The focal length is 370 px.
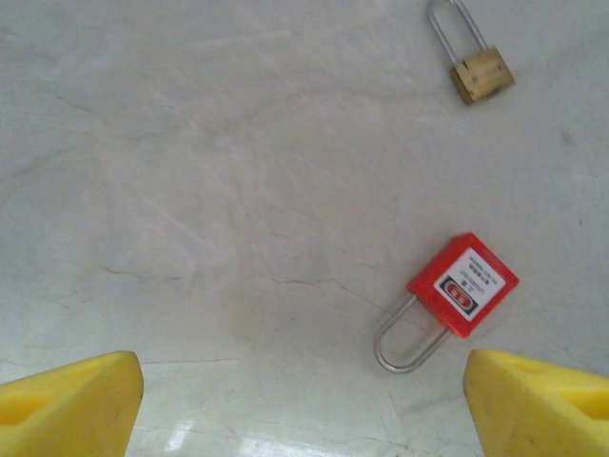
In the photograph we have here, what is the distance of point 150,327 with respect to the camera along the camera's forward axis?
22.0cm

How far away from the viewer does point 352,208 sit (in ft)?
0.742

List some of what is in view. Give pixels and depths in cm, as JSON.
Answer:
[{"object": "red padlock", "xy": [463, 284], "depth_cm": 20.1}]

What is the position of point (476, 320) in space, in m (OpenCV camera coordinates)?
(0.095, 0.049, 0.199)

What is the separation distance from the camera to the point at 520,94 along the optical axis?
0.764 feet

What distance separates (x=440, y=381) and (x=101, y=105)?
0.875 ft

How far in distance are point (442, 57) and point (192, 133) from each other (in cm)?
16.5

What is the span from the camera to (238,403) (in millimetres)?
215

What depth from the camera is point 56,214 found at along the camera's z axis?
8.96 inches

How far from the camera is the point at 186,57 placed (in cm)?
23.7

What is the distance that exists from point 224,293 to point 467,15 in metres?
0.232

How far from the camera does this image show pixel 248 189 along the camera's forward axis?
0.748 feet

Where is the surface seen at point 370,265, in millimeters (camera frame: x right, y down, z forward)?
(43, 21, 223)

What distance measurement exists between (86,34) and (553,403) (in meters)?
0.298

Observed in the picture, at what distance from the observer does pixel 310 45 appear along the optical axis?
237 mm
